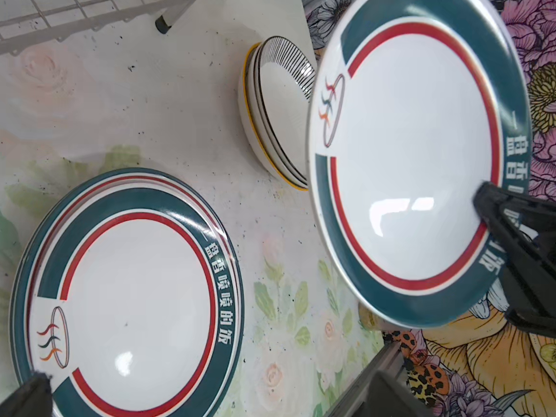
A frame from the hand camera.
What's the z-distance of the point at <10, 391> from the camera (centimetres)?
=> approximately 17.0 centimetres
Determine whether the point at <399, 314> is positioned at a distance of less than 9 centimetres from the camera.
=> no
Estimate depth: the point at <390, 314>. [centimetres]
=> approximately 18.4 centimetres
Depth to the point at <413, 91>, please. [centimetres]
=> approximately 20.5 centimetres
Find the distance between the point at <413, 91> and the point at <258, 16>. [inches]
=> approximately 17.0 inches
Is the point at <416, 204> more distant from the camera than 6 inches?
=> yes
